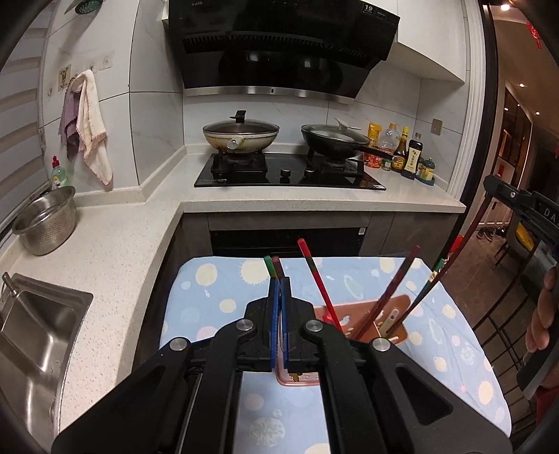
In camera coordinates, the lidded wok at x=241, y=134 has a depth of 71 centimetres.
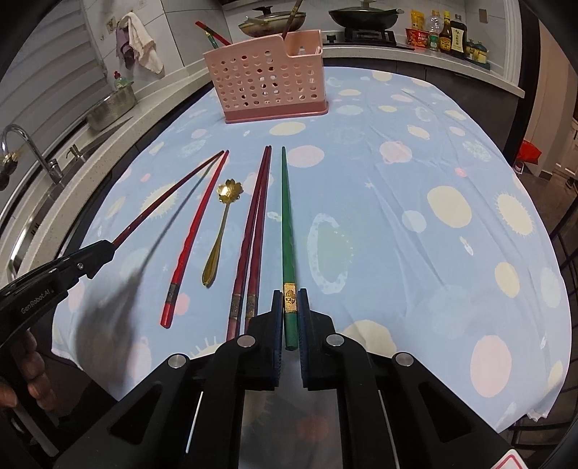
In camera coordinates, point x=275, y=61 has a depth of 24 centimetres.
